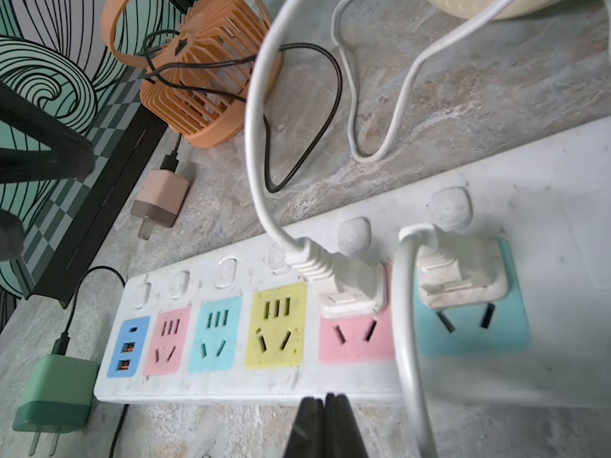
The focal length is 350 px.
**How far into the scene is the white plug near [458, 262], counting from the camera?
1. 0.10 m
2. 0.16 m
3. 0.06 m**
1

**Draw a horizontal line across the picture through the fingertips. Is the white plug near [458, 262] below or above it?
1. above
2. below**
1

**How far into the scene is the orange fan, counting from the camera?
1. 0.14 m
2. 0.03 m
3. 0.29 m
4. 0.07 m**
3

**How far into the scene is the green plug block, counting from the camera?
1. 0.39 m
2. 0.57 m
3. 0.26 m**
3

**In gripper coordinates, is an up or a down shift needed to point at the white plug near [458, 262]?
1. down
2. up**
2

